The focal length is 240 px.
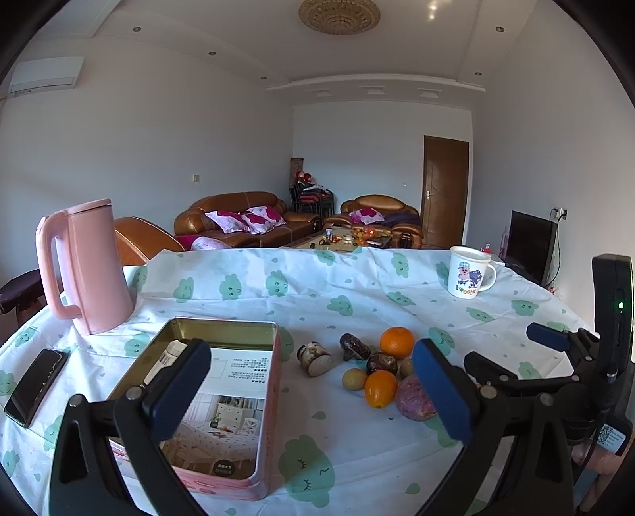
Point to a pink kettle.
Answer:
[85, 266]

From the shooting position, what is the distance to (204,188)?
2.786 meters

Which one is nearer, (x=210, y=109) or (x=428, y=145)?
(x=210, y=109)

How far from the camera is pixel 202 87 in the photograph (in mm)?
2255

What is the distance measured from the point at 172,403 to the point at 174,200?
2.921 metres

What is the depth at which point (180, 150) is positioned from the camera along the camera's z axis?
7.554ft

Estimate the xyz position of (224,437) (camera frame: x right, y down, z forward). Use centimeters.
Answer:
(-7.9, 15.1, 17.3)

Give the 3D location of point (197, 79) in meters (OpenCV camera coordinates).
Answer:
(-1.463, -2.488, 2.135)

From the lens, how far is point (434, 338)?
315mm

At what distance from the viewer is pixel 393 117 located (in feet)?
12.011

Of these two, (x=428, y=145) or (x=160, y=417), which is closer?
(x=160, y=417)

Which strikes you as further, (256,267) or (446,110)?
(446,110)

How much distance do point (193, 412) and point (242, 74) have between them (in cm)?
418.7

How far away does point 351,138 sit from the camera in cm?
409.2

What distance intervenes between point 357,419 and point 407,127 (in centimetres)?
473.9

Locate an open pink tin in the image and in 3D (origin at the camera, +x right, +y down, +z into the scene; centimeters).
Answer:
(206, 401), at (-11.0, 13.6, 21.3)

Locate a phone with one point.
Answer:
(35,386)

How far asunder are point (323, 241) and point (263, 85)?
3295mm

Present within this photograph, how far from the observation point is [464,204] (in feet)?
11.970

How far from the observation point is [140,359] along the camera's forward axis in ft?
0.662
